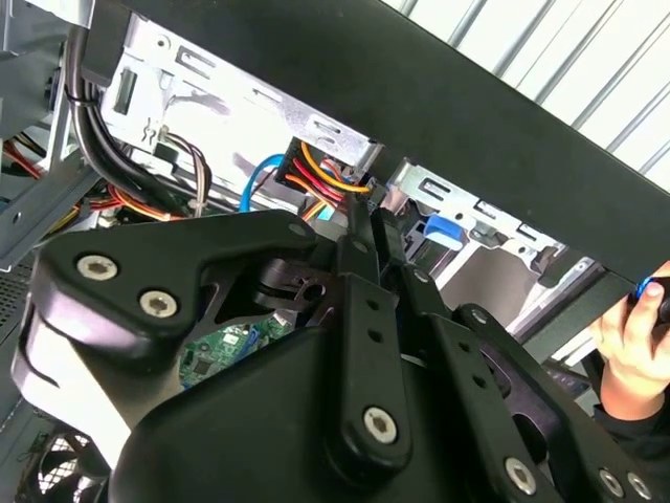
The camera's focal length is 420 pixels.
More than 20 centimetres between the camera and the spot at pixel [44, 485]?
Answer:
Yep.
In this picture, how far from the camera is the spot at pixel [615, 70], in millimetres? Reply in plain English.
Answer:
Along the camera's viewing axis, the spot at pixel [615, 70] is 291 millimetres out.
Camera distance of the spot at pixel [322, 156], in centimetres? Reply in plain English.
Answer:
Looking through the camera, the spot at pixel [322, 156] is about 16.7 centimetres away.
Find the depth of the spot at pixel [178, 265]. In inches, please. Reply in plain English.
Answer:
The spot at pixel [178, 265] appears at a camera distance of 3.1 inches.
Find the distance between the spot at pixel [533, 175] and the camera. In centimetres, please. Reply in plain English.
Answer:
In this image, the depth of the spot at pixel [533, 175] is roughly 14.5 centimetres.
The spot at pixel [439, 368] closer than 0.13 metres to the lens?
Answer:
Yep.
